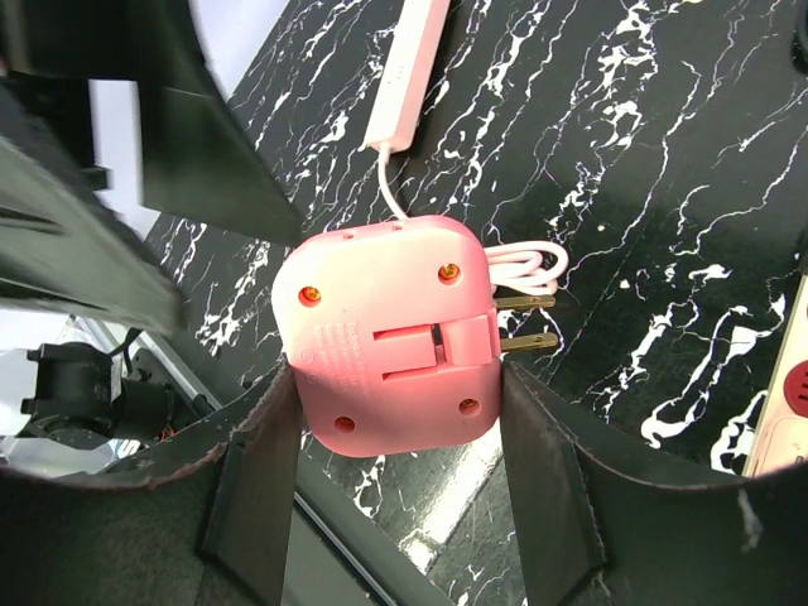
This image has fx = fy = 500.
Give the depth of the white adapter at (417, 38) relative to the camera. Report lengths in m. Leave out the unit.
0.485

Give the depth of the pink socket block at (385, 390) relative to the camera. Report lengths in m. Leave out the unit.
0.136

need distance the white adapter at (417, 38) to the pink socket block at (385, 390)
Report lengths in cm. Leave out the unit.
45.3

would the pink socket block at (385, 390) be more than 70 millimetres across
No.

